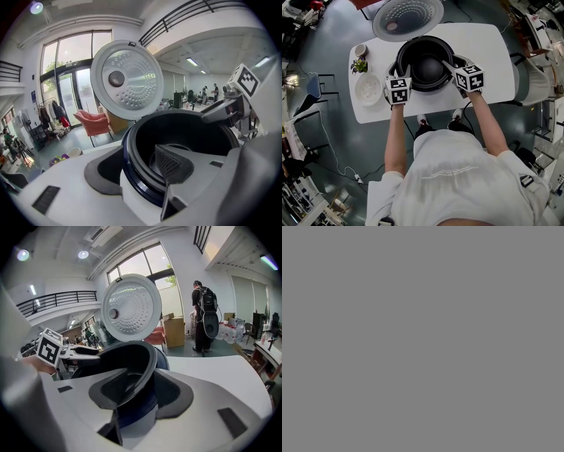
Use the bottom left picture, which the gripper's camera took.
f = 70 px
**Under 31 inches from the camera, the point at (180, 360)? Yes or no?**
yes

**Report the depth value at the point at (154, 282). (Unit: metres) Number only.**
2.380

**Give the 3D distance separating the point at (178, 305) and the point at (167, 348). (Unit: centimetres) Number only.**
184.3

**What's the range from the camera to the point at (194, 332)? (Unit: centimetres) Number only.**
162.1

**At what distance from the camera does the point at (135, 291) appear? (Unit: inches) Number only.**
8.4

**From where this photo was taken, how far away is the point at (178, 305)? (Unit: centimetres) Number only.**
236.7

